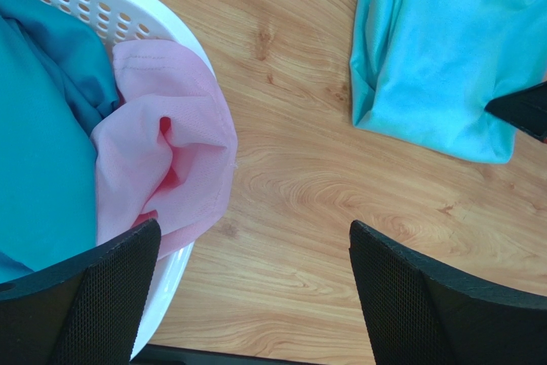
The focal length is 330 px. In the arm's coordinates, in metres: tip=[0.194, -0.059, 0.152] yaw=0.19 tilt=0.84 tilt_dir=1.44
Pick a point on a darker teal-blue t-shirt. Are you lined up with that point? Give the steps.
Darker teal-blue t-shirt: pixel (3, 137)
Where the gripper would land, going straight down: (227, 210)
Error right in the image ~ -0.118 m
Error up in the image ~ 0.042 m
Image right, in the arm's axes = (cos(yaw), sin(yaw)) = (cos(0.19), sin(0.19)) = (0.982, 0.189)
Image up, in the arm's axes = (-sin(yaw), cos(yaw)) = (-0.189, 0.982)
Move = error right * image right + error up * image up = -0.118 * (0.982, 0.189) + 0.042 * (-0.189, 0.982) = (-0.124, 0.019) m
Goal = tip + move = (0.194, -0.059) + (-0.124, 0.019) = (0.070, -0.040) m
Distance to move = sqrt((-0.124)**2 + 0.019**2) = 0.125 m
Lined up (within 0.02 m)? 0.125 >= 0.02, so no
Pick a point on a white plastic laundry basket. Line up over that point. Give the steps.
White plastic laundry basket: pixel (163, 285)
Where the gripper would land, going straight down: (227, 210)
Error right in the image ~ -0.038 m
Error up in the image ~ -0.047 m
Image right, in the arm's axes = (cos(yaw), sin(yaw)) = (cos(0.19), sin(0.19)) = (0.982, 0.189)
Image up, in the arm's axes = (-sin(yaw), cos(yaw)) = (-0.189, 0.982)
Move = error right * image right + error up * image up = -0.038 * (0.982, 0.189) + (-0.047) * (-0.189, 0.982) = (-0.028, -0.053) m
Goal = tip + move = (0.194, -0.059) + (-0.028, -0.053) = (0.166, -0.112) m
Distance to move = sqrt((-0.028)**2 + (-0.053)**2) = 0.060 m
Already lined up (within 0.02 m)? 0.060 >= 0.02, so no
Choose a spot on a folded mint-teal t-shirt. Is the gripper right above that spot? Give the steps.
Folded mint-teal t-shirt: pixel (452, 68)
Where the gripper would land, going straight down: (227, 210)
Error right in the image ~ 0.242 m
Error up in the image ~ 0.119 m
Image right, in the arm's axes = (cos(yaw), sin(yaw)) = (cos(0.19), sin(0.19)) = (0.982, 0.189)
Image up, in the arm's axes = (-sin(yaw), cos(yaw)) = (-0.189, 0.982)
Move = error right * image right + error up * image up = 0.242 * (0.982, 0.189) + 0.119 * (-0.189, 0.982) = (0.215, 0.163) m
Goal = tip + move = (0.194, -0.059) + (0.215, 0.163) = (0.409, 0.104) m
Distance to move = sqrt(0.215**2 + 0.163**2) = 0.270 m
Lined up (within 0.02 m)? 0.270 >= 0.02, so no
